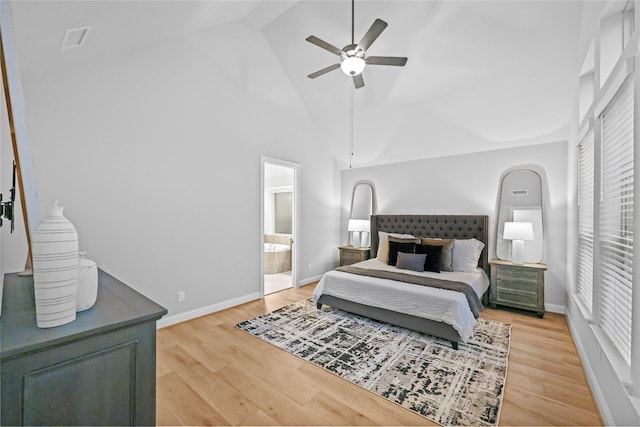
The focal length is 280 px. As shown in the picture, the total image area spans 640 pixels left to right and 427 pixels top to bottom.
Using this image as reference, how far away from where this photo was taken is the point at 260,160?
418cm

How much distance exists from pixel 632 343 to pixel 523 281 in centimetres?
253

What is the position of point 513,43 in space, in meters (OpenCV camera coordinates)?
(1.99, -1.75, 2.89)

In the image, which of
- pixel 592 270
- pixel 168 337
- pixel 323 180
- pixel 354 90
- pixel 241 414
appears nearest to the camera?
pixel 241 414

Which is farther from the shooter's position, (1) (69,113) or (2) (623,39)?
(1) (69,113)

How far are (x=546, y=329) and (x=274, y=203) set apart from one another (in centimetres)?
591

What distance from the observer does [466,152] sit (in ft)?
14.4

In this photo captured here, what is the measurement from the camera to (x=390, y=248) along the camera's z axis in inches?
166

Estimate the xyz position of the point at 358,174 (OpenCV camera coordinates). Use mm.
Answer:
(773, -783, 5633)

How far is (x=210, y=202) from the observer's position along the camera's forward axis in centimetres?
360

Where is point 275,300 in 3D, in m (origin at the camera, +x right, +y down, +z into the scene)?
(-0.66, 1.30, 4.18)

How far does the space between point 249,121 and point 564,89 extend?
387 centimetres

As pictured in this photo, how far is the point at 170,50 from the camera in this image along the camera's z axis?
10.5ft

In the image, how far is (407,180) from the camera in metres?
5.00

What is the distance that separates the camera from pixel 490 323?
132 inches

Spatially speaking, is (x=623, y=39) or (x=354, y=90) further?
(x=354, y=90)

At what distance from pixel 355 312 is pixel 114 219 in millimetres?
2802

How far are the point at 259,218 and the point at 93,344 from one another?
3.29 metres

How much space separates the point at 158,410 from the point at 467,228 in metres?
4.25

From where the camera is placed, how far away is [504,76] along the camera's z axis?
324 centimetres

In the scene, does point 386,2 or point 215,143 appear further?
point 215,143

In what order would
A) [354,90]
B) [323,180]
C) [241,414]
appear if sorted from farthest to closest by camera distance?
[323,180], [354,90], [241,414]

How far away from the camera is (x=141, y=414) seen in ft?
3.21
